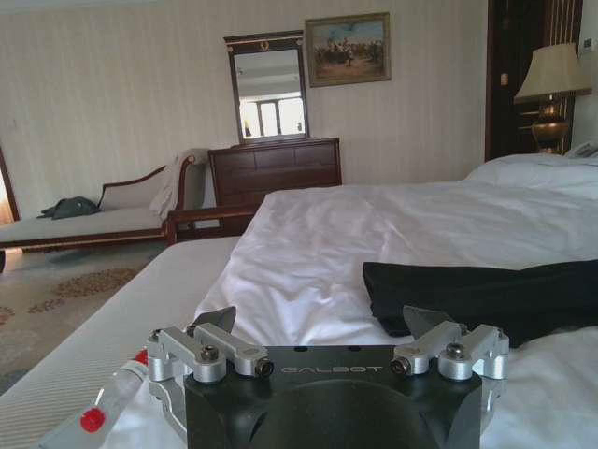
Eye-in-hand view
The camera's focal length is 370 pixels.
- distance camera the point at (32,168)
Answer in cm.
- about 368.3 centimeters
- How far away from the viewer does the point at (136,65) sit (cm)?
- about 351.5 centimeters
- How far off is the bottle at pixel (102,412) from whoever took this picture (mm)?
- about 565 millimeters
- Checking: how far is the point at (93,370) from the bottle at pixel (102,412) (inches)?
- about 8.6 inches
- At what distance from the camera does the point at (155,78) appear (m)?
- about 3.548 meters
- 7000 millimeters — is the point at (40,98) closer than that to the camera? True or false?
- true
